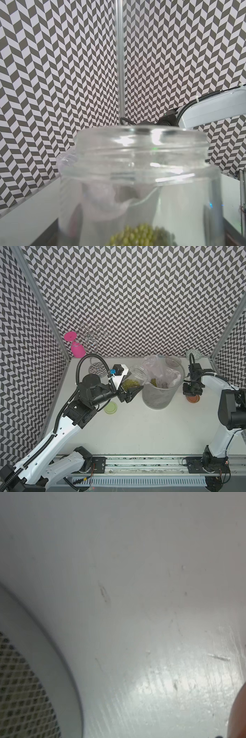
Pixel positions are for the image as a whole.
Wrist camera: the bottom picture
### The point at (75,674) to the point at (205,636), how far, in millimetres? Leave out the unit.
77

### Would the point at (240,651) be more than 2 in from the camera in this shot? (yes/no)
Yes

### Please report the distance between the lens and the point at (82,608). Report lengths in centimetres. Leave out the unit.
13.5

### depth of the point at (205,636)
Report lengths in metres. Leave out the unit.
0.113

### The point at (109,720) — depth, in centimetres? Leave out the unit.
15.4

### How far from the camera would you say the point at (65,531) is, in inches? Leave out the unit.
4.9

